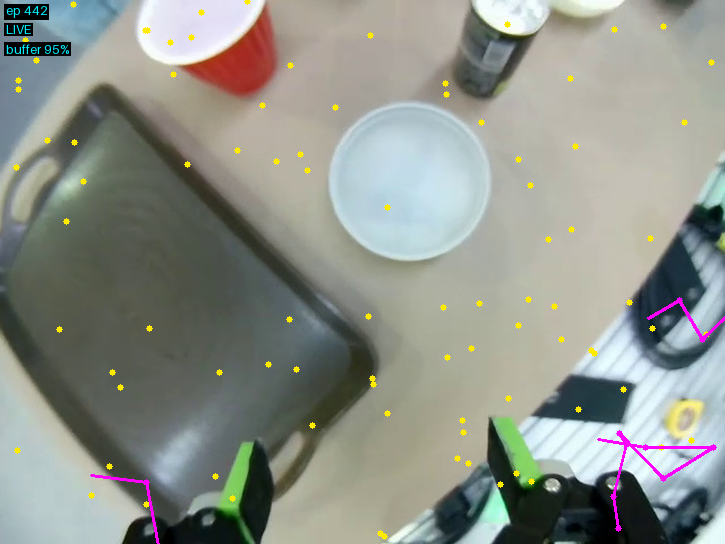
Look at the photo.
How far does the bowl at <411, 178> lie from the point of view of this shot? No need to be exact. approx. 0.32m
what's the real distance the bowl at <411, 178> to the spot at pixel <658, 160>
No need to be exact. approx. 0.29m
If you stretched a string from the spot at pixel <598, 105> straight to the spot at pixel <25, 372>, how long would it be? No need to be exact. approx. 0.63m
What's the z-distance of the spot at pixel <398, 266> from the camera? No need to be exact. approx. 0.33m
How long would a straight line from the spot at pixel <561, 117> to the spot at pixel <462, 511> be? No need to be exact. approx. 0.47m
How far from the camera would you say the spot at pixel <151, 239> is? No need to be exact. approx. 0.31m
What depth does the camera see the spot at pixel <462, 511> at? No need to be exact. approx. 0.46m
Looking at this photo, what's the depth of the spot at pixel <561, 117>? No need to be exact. approx. 0.34m
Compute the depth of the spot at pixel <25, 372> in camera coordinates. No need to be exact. approx. 0.31m
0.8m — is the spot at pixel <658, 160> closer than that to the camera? yes
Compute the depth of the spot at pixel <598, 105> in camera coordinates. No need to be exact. approx. 0.34m
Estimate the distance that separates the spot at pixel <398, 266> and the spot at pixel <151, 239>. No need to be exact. approx. 0.21m
